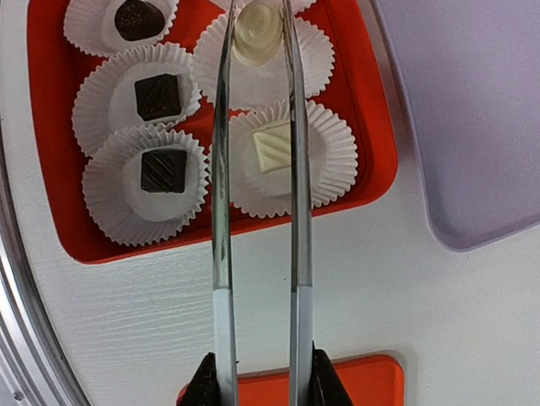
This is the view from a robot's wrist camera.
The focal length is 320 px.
What distance is point x=332, y=32 from the camera at?
[A] 72.9 centimeters
[B] 18.0 centimeters
[C] 36.2 centimeters
[D] 9.0 centimeters
Answer: B
How far is point x=327, y=196 from me, looking through this camera?
[A] 17.6 centimeters
[B] 11.4 centimeters
Answer: A
Check: point x=212, y=118 nearer than 30 centimeters to camera?
[A] No
[B] Yes
Answer: B
